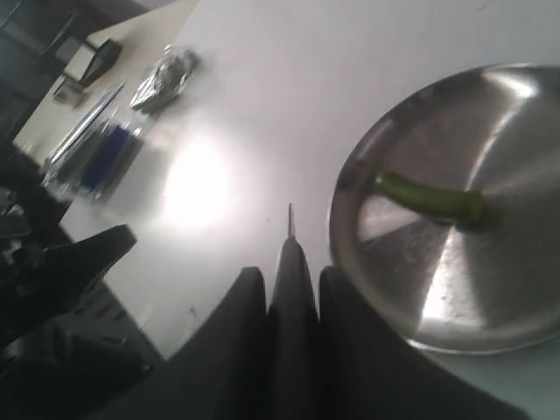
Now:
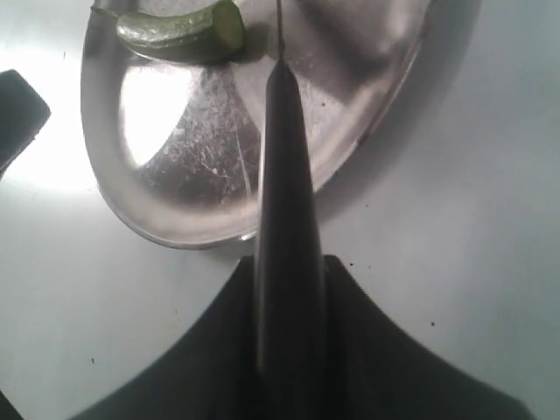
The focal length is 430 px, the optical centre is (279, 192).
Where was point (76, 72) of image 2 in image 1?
[316, 188]
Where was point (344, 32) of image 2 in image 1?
out of view
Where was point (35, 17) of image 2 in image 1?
[281, 136]
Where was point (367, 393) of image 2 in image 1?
on the gripper
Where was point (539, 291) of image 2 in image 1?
out of view
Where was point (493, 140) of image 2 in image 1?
out of view
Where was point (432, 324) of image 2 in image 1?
out of view
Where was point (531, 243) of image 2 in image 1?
out of view
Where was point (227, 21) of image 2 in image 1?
[475, 205]
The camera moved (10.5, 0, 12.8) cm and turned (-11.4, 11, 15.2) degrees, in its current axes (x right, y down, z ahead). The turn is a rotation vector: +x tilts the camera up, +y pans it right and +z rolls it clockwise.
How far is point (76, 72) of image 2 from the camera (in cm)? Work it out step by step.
Match in image 1: (316, 188)
Lens distortion: small
With the camera's turn undone = (316, 188) rotated by (11.4, -11, -15.2) degrees = (220, 103)
Disparity in x = 220 - 76 = 144 px
Pixels from centre = 220 - 279 = -59 px
Depth = (focal length × move right - pixels from centre × move ahead) / disparity = (430 × 10.5 - (-59) × 12.8) / 144 = (4515 - (-755.2)) / 144 = 5270.2 / 144 = 36.6 cm
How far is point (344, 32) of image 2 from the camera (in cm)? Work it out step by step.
Match in image 1: out of view, so can't triangulate
Depth ≈ 20.2 cm
